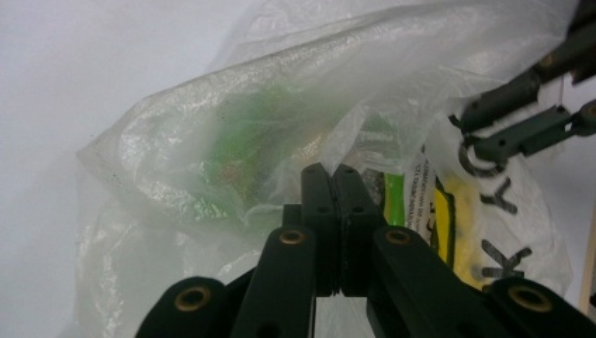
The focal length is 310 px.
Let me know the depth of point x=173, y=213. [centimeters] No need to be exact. Somewhere near 19 cm.
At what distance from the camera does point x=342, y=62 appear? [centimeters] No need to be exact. It's about 17 cm away.
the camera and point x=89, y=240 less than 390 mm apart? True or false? true
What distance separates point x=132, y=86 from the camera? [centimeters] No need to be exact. Somewhere near 22 cm.
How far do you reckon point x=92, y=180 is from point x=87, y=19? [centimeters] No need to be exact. About 13 cm apart.
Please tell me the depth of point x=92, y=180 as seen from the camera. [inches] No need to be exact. It's roughly 8 in from the lens.
